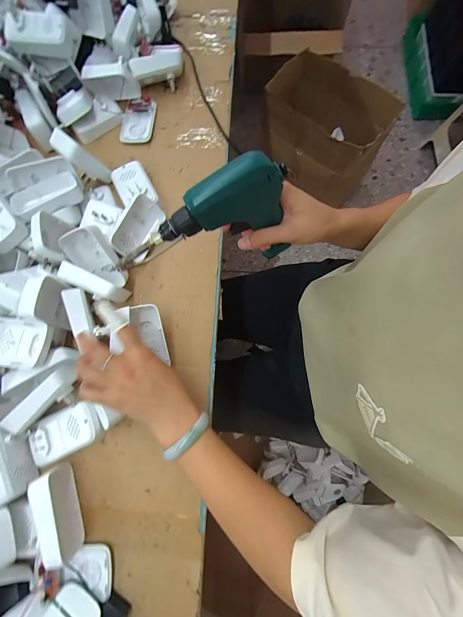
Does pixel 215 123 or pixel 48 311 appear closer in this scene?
pixel 48 311

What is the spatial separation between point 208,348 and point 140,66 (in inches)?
19.35

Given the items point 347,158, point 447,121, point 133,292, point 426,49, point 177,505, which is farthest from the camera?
point 426,49

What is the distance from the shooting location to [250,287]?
628mm

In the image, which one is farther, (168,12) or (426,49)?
(426,49)

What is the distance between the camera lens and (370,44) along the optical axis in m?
1.531

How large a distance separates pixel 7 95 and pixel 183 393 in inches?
24.56

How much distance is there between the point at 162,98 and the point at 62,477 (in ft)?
2.070

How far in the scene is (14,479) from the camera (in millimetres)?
313

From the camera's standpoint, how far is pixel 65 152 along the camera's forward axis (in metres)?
0.358

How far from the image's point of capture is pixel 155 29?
47.6 centimetres

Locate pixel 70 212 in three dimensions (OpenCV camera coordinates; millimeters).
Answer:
(-240, -144, 378)

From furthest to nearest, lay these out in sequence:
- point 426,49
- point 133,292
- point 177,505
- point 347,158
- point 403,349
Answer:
point 426,49 → point 347,158 → point 133,292 → point 177,505 → point 403,349

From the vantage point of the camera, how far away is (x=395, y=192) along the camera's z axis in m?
1.262

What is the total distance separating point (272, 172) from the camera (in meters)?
0.228

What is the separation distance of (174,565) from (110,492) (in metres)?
0.116

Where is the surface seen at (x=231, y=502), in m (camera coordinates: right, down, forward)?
(-0.001, 0.195, 0.270)

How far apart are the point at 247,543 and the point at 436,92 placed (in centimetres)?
187.0

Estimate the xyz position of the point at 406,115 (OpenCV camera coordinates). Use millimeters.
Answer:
(868, -965, 1296)

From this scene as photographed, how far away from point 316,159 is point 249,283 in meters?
0.642

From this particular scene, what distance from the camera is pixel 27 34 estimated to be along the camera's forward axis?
0.381 meters

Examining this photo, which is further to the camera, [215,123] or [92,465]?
[215,123]

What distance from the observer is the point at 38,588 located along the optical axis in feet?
1.030
